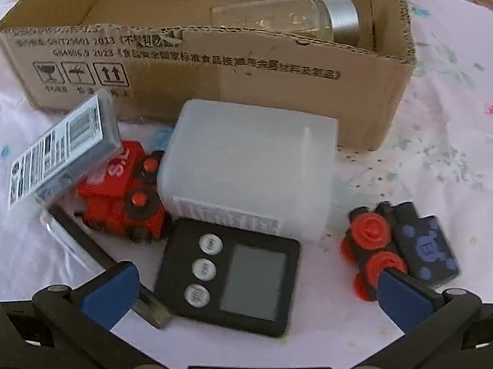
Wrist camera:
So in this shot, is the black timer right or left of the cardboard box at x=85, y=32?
right

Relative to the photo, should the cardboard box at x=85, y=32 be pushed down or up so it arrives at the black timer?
down

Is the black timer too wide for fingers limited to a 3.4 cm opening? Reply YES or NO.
YES

